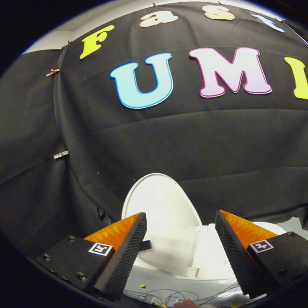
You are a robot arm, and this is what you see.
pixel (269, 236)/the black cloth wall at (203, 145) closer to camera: Pixel (269, 236)
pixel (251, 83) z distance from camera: 18.3 inches
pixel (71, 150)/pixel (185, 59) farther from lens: Pixel (71, 150)
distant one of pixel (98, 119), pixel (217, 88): Pixel (98, 119)
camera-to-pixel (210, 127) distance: 24.6 inches
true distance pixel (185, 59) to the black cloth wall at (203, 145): 20.5 inches
